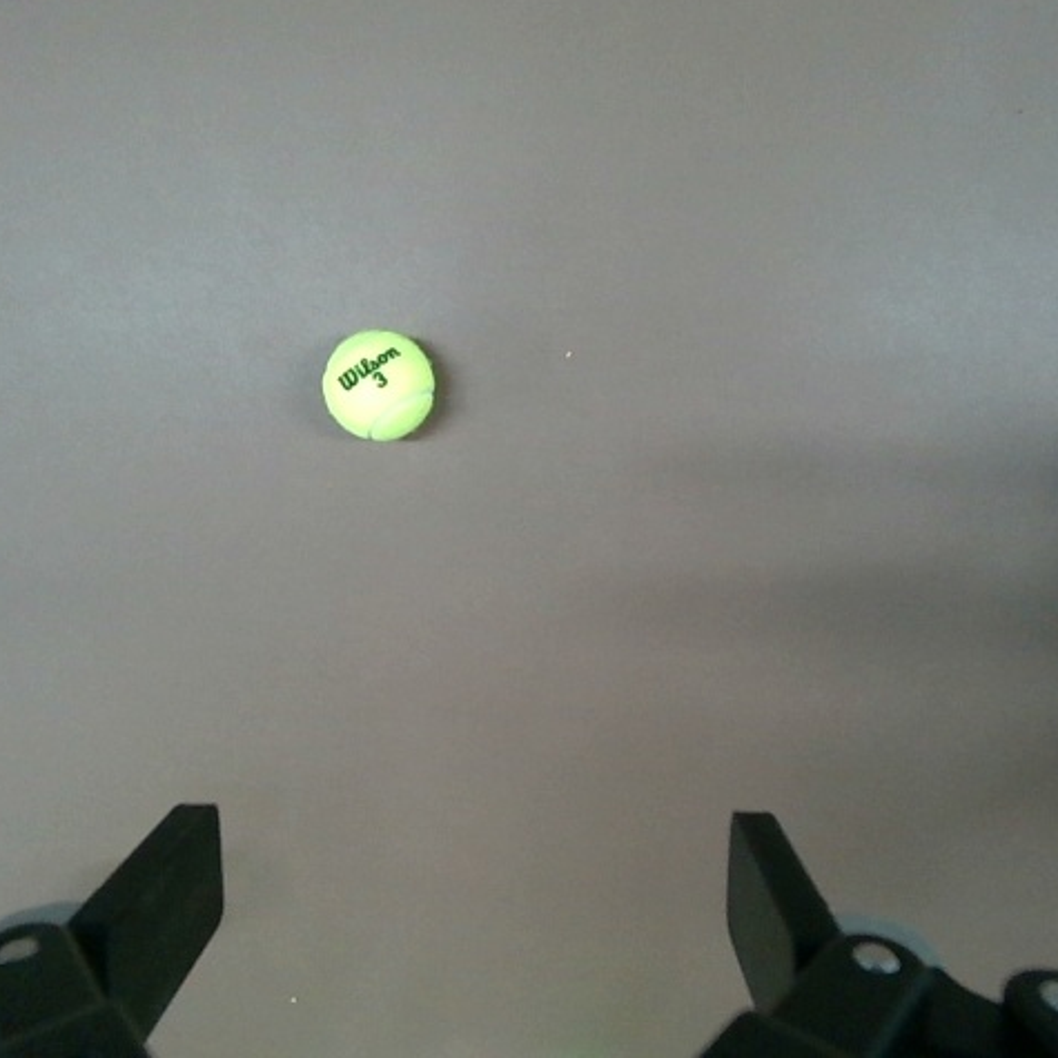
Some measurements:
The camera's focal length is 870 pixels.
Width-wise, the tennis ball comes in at 66mm.
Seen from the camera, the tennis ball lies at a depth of 519mm.
